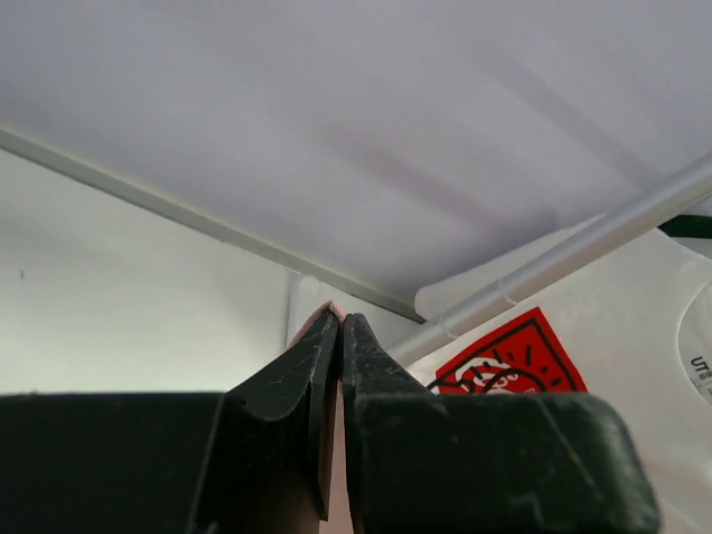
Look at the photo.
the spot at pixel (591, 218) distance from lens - 0.523 m
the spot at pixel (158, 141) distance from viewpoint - 0.513 m
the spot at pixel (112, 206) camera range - 0.517 m
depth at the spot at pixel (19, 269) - 0.426 m
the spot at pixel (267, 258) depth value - 0.612 m
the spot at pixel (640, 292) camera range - 0.442 m
